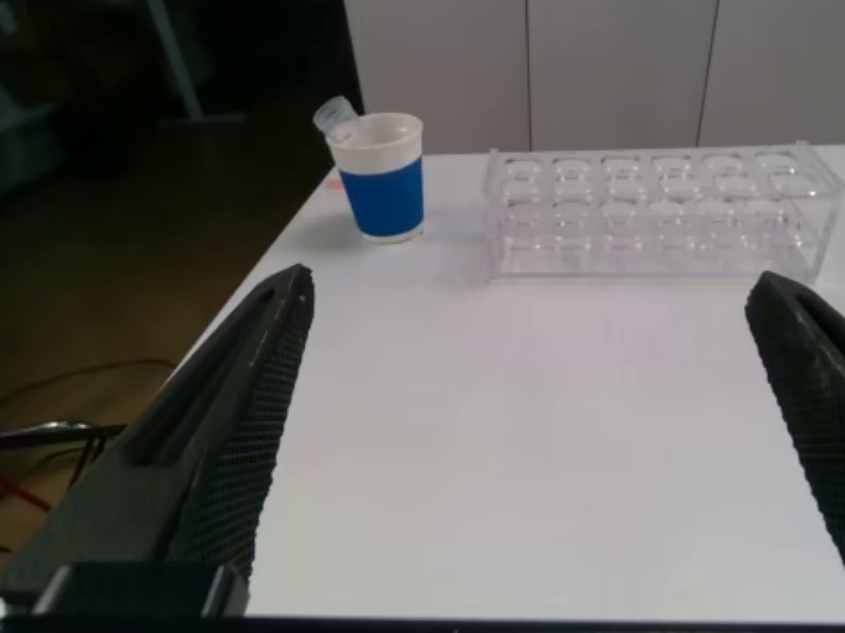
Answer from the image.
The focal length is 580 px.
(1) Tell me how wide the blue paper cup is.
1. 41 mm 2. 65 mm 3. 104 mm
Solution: 2. 65 mm
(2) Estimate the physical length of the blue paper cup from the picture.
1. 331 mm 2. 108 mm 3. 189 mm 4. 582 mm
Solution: 2. 108 mm
